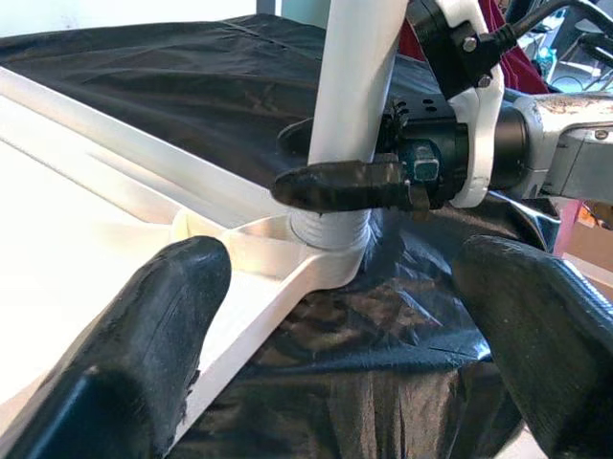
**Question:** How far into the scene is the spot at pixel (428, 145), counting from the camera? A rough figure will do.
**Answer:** 20 cm.

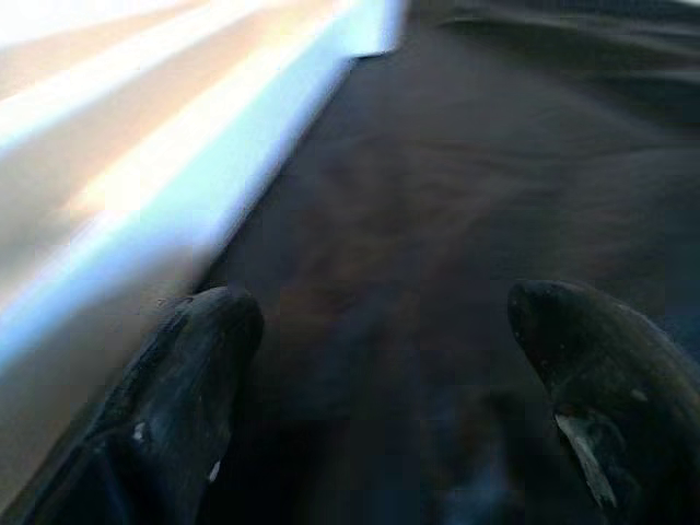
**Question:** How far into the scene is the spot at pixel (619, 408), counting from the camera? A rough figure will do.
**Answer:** 7 cm.

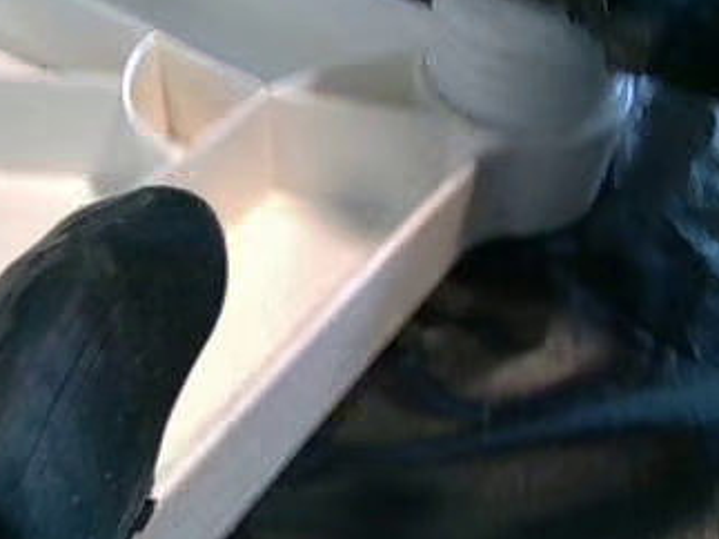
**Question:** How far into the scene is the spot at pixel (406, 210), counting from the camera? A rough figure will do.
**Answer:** 21 cm.

